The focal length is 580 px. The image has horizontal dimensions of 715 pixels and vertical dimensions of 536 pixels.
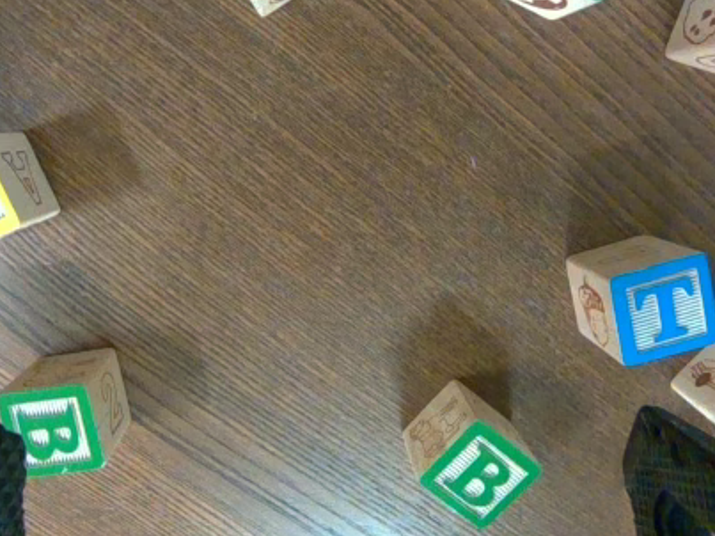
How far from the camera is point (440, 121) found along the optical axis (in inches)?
7.71

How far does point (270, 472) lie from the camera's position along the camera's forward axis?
0.724 feet

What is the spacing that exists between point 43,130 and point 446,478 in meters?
0.18

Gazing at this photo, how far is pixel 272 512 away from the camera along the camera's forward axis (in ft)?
0.74

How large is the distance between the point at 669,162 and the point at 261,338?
0.15 metres

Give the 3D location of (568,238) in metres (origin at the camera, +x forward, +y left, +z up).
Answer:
(0.209, -0.074, 0.011)

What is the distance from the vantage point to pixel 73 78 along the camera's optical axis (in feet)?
0.59

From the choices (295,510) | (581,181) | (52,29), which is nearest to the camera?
(52,29)

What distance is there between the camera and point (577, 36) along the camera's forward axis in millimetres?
193

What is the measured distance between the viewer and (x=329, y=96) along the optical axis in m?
0.19

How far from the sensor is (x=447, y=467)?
192 mm

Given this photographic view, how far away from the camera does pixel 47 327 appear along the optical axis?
0.20m

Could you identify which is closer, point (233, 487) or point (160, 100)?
point (160, 100)

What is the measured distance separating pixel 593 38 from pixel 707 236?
8.1 centimetres

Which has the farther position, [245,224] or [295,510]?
[295,510]

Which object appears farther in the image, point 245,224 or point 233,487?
point 233,487

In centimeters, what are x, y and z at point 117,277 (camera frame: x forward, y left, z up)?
(19.8, 8.5, -0.3)

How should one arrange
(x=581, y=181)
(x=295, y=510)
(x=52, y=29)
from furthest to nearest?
(x=295, y=510)
(x=581, y=181)
(x=52, y=29)

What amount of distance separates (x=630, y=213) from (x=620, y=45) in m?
0.06

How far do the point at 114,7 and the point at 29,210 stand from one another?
2.80 inches

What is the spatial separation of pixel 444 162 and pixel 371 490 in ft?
0.42

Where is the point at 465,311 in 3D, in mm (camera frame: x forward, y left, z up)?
(212, -38, -15)

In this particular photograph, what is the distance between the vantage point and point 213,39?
18.3cm
